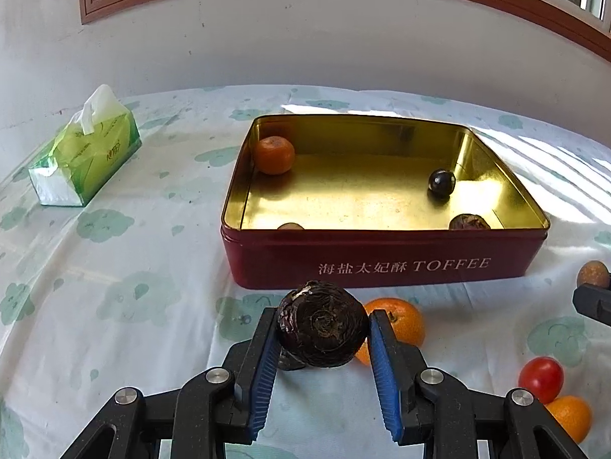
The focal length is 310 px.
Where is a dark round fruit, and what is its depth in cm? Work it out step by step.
Location: (322, 326)
Edge pixels: (284, 297), (356, 351)
Apparent span = √((356 - 284)² + (351 - 297)²) = 90 px
Real span ≈ 3.3 cm
Distance from the camera = focal length · real span / apparent span = 310 · 3.3 / 90 = 11.4 cm
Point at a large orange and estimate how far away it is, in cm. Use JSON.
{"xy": [406, 319], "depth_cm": 15.4}
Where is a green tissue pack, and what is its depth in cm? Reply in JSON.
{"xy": [68, 171], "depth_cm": 23.5}
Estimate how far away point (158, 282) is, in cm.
20.0
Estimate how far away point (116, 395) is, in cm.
6.2
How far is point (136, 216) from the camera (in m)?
0.251
